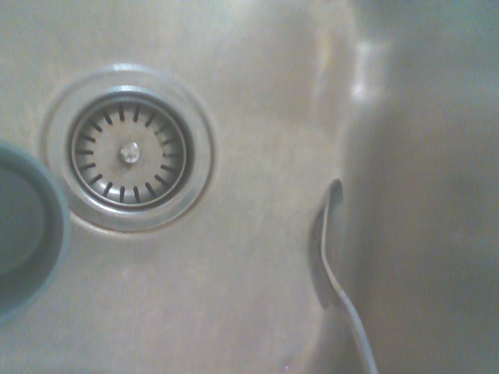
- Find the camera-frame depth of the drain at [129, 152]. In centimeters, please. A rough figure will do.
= 34
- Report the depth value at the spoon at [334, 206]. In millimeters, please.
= 363
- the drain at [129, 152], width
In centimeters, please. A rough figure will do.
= 11
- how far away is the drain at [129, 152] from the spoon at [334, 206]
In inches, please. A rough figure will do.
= 6
